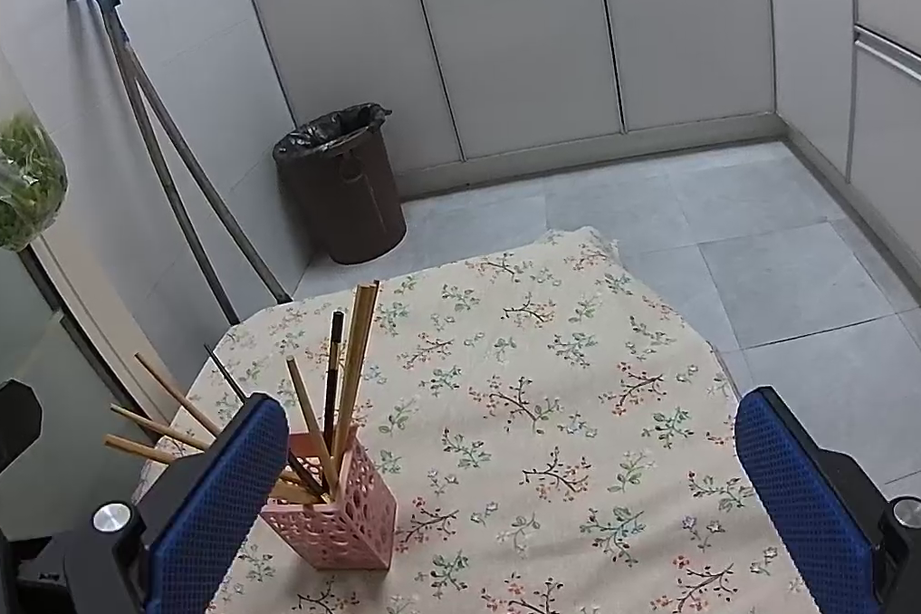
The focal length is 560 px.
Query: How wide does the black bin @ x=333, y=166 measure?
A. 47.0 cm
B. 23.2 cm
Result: B
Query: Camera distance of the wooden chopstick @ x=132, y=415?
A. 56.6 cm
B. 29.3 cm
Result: B
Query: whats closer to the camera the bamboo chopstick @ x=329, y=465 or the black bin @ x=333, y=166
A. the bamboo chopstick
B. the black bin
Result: A
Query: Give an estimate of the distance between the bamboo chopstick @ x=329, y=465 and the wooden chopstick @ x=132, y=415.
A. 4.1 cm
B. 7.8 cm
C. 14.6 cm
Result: C
